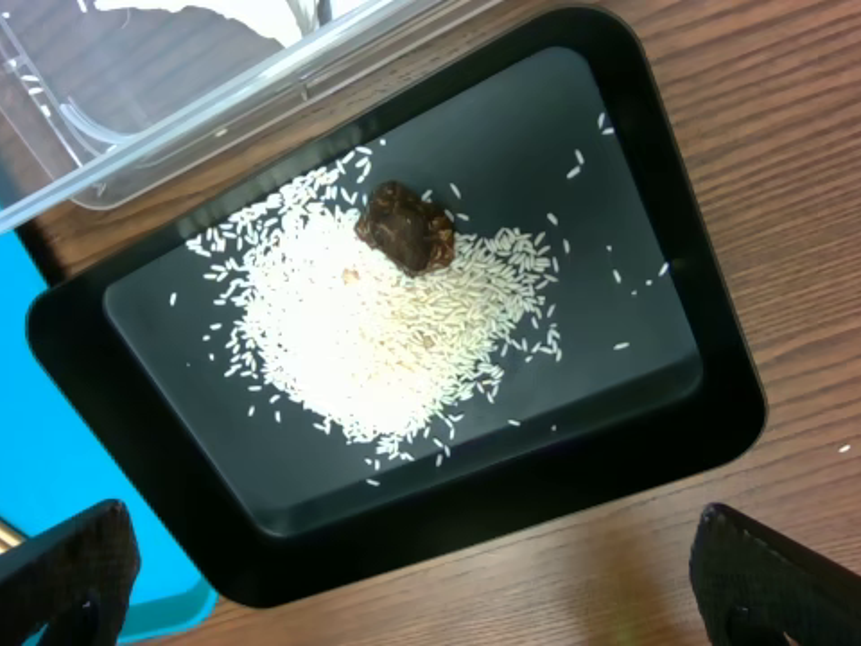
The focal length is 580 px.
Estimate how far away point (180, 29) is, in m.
0.231
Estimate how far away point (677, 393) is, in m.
0.271
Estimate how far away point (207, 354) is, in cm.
29.0
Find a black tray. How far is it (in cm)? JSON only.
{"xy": [250, 483], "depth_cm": 31.8}
